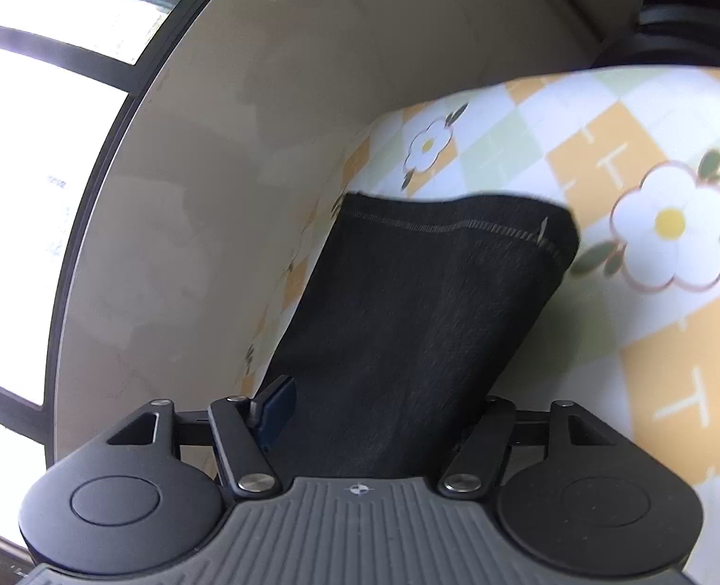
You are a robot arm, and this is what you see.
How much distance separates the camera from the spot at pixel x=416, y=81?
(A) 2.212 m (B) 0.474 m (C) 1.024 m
B
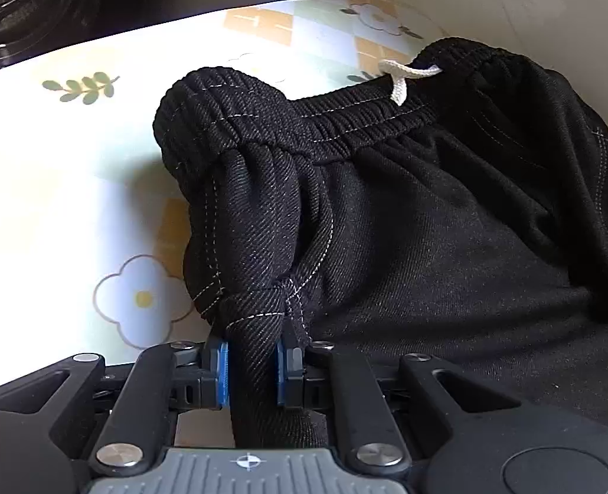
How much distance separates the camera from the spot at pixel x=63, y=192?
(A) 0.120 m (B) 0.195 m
B
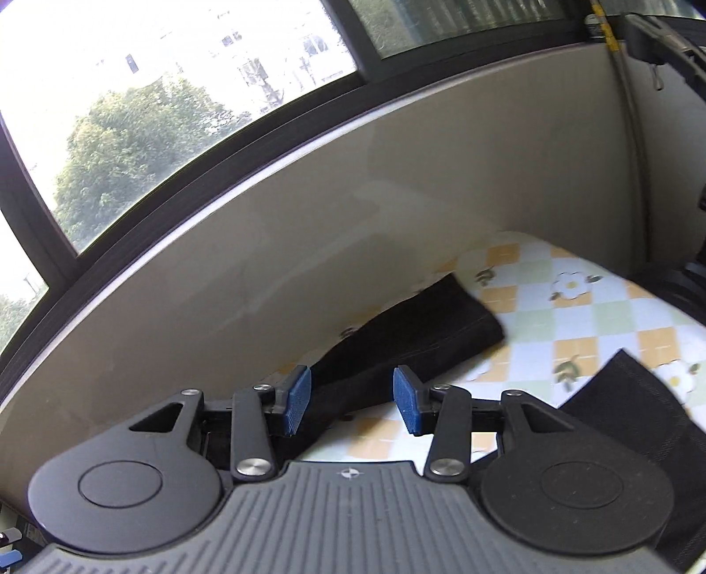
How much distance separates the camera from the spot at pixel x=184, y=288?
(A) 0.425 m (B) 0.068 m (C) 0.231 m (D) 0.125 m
A
